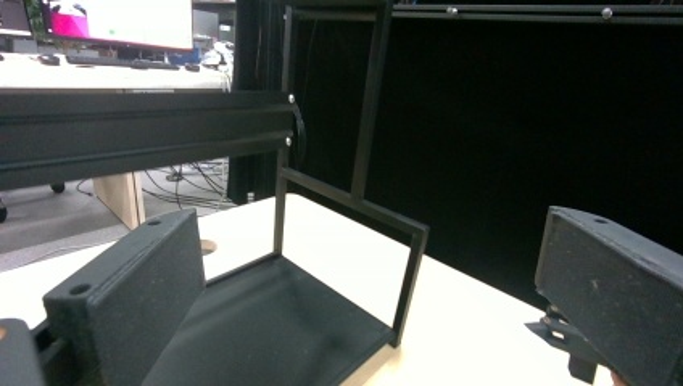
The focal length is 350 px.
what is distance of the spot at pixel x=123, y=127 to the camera 27.1 cm
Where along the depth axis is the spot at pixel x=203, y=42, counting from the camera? 190.2 cm
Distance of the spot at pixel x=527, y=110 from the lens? 96.0 cm
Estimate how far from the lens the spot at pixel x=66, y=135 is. 24.7 cm
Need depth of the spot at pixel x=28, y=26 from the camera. 147.3 cm
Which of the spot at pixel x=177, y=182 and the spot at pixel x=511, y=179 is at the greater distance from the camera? the spot at pixel x=177, y=182
